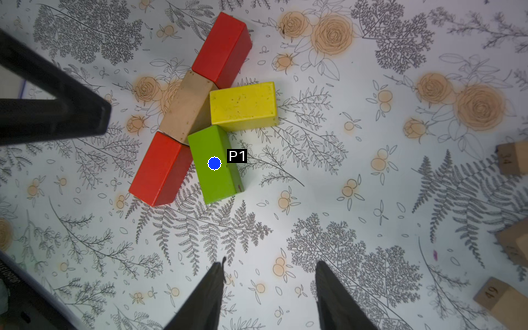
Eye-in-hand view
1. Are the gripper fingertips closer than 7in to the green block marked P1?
yes
